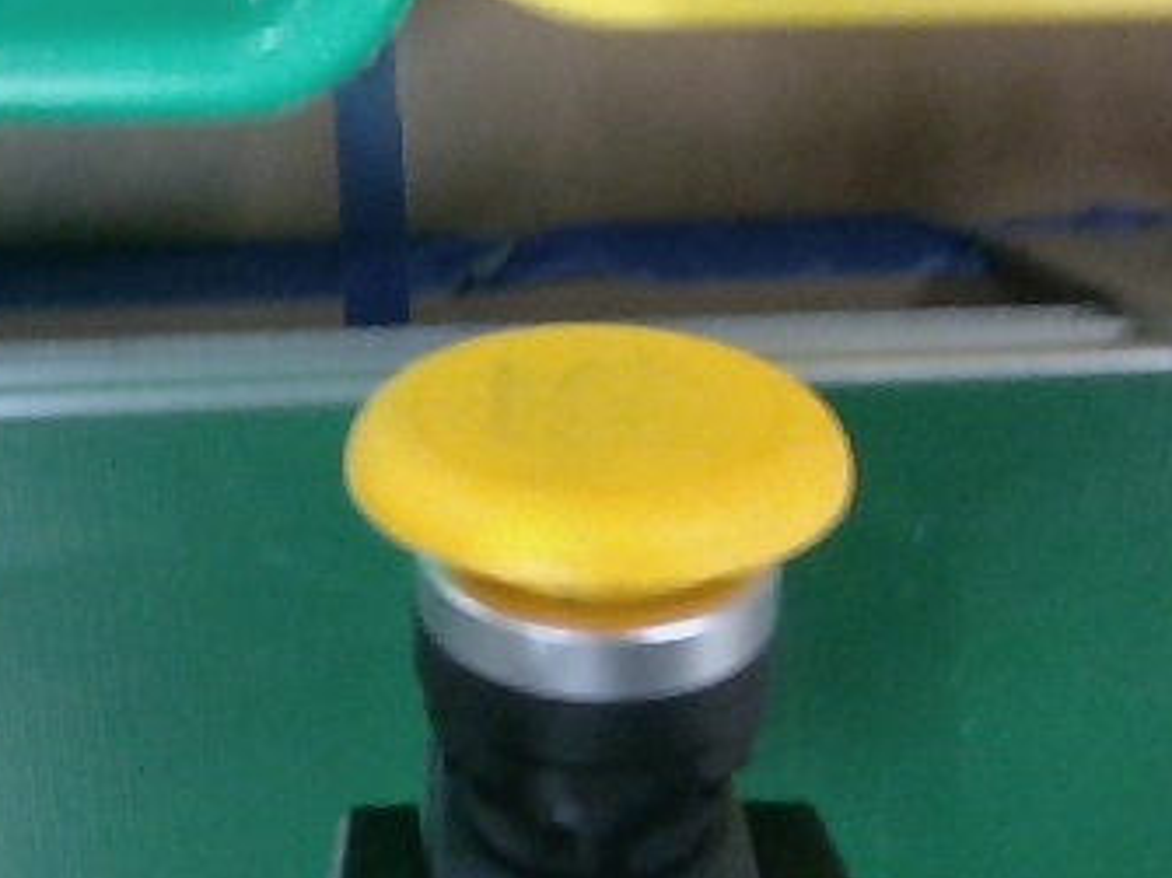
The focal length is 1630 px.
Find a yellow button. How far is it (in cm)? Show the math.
Location: (617, 466)
Opposite edges: (348, 465), (851, 465)
Size in pixels = 851 − 348 = 503 px
Actual size ≈ 4.1 cm
Depth = focal length × actual size / size in pixels = 1630 × 4.1 / 503 = 13.3 cm
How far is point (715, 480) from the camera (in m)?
0.126
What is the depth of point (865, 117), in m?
0.244
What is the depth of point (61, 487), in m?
0.184
